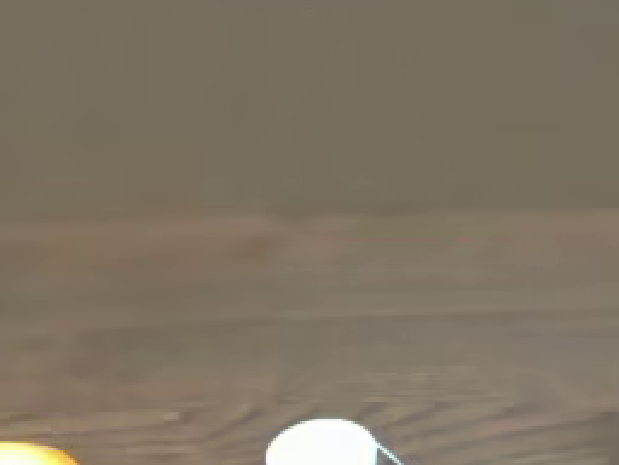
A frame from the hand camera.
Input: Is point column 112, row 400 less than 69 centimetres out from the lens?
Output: Yes
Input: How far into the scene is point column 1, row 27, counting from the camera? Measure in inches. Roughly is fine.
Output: Approx. 23 inches
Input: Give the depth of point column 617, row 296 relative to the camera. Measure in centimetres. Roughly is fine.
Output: Approx. 48 centimetres
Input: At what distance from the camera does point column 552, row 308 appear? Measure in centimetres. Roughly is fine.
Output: Approx. 47 centimetres
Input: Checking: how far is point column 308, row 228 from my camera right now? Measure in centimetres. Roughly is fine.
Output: Approx. 60 centimetres
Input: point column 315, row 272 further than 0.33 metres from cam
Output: Yes
